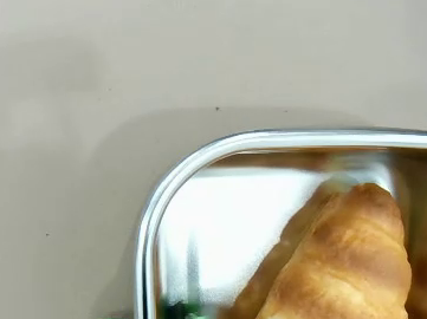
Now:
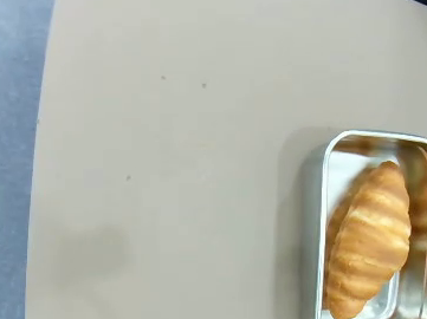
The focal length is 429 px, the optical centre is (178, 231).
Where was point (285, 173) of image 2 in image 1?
[104, 228]
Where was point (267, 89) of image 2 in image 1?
[48, 31]
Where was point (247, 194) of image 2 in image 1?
[19, 282]
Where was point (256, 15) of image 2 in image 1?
out of view
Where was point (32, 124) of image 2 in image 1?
out of view
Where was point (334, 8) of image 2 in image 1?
out of view
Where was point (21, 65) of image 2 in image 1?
out of view
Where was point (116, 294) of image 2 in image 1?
out of view
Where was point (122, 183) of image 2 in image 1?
out of view
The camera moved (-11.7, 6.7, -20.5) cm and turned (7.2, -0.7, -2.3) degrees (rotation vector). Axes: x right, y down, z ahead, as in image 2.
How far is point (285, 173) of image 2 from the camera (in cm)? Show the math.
In image 1: (104, 228)
Lens distortion: small
Without the rotation = (104, 228) rotated by (-7.2, 0.7, 2.3) degrees = (108, 279)
Disparity in x = 108 - 285 = -177 px
Pixels from centre = 108 - 178 = -70 px
Depth = (focal length * move right - pixels from centre * move ahead) / disparity = (429 * (-11.7) - (-70) * (-20.5)) / (-177) = (-5019.3 - 1435) / (-177) = -6454.3 / (-177) = 36.5 cm
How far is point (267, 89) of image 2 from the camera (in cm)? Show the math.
In image 1: (48, 31)
Lens distortion: too large to triangulate
Depth ~ 34.7 cm
